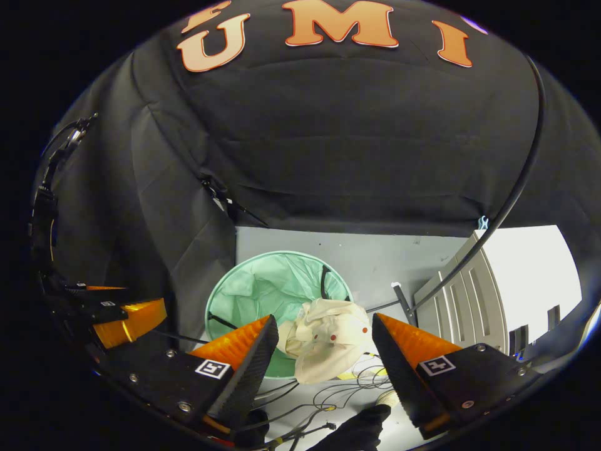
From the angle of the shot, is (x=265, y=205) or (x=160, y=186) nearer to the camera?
(x=160, y=186)

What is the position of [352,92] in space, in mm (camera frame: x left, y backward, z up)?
(-156, -514, 506)

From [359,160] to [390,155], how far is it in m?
0.127

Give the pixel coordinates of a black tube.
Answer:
[514,194]

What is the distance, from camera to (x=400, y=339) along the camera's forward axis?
3.64 inches

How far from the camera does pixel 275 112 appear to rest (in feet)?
2.029

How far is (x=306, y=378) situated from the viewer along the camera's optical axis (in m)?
0.256

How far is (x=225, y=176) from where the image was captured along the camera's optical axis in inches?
34.58

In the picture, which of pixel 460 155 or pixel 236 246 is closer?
pixel 460 155

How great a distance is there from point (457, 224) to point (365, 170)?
67.6 centimetres

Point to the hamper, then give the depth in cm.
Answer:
(257, 282), 60.6 cm

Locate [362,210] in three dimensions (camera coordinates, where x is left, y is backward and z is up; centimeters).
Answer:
(-29.6, -93.3, 8.2)

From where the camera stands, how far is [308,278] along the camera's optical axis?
55.3cm

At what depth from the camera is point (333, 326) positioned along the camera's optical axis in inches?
13.35

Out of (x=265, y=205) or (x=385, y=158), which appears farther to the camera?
(x=265, y=205)

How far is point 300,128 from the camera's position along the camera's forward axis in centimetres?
66.1

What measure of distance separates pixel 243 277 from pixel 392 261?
73.1cm

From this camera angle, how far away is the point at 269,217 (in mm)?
1061

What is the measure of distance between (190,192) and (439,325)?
3.935ft
